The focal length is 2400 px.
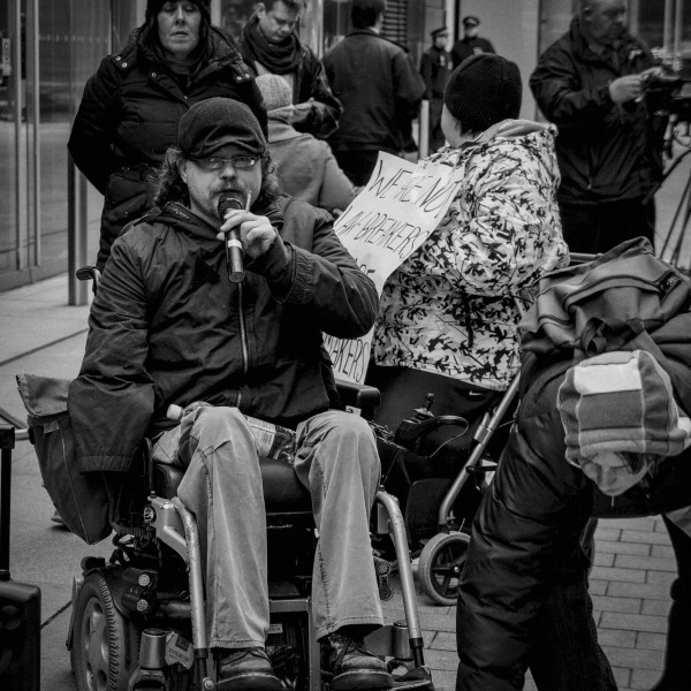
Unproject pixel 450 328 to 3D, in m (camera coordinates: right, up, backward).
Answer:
(0.36, 0.06, -8.21)

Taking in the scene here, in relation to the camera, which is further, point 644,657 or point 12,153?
point 12,153

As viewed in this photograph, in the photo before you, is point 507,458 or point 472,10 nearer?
point 507,458

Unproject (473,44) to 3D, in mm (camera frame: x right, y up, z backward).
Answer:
(1652, 3874, -30831)

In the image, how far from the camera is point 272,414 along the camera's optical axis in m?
6.52

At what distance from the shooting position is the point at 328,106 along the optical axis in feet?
43.4

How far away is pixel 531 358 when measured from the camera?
5434 millimetres

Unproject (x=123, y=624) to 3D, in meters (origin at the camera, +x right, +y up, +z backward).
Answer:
(-0.58, -0.73, -6.22)

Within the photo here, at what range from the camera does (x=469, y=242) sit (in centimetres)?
791

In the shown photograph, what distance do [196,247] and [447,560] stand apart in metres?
1.98

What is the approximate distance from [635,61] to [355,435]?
299 inches

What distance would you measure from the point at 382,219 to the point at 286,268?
7.37 ft

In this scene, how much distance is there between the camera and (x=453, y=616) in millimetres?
7874

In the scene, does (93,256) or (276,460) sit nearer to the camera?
(276,460)

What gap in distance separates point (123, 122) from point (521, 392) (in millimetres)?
4169

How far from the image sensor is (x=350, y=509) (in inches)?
229

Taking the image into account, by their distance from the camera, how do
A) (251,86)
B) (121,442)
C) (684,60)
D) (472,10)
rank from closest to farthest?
1. (121,442)
2. (251,86)
3. (684,60)
4. (472,10)

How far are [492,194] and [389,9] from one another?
2644 centimetres

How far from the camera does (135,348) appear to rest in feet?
21.1

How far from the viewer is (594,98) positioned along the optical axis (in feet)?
41.3

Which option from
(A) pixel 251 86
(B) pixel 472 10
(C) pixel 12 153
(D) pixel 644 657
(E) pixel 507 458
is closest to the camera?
(E) pixel 507 458

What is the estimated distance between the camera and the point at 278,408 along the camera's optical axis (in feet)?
21.4

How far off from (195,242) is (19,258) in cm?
1084
